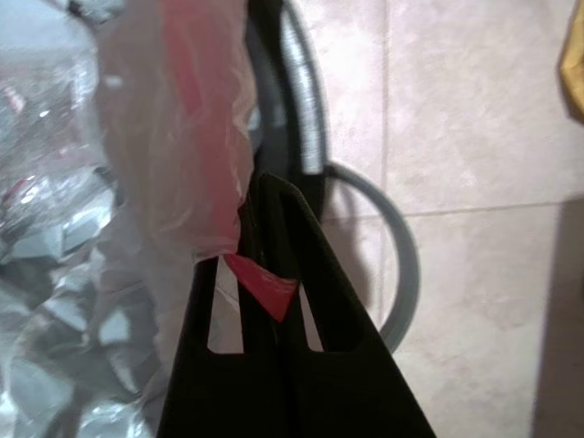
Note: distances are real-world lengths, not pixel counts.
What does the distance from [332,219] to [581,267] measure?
0.265m

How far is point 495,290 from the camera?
0.564 meters

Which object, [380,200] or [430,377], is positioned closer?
[380,200]

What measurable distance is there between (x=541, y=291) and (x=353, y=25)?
0.333 meters

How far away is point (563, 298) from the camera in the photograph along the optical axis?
0.583 m

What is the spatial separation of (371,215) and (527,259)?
17.0 centimetres

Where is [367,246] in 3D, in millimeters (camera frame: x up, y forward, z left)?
(-26, 522, -69)

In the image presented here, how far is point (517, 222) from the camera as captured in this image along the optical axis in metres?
0.545

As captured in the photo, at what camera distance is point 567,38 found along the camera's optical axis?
19.47 inches

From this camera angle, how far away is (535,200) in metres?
0.542

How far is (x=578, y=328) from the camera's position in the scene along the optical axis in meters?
0.598

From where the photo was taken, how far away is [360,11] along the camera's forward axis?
0.455 metres

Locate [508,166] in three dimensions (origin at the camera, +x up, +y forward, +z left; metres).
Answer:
(0.050, 0.525, -0.199)

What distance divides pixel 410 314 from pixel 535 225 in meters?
0.148

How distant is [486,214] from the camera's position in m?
0.536

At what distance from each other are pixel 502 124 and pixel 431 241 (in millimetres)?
125

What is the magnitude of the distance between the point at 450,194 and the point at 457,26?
15.1 cm

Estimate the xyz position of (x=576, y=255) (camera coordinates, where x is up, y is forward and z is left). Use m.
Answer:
(-0.036, 0.570, -0.280)

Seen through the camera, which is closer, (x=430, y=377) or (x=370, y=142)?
(x=370, y=142)

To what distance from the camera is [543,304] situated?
580 millimetres
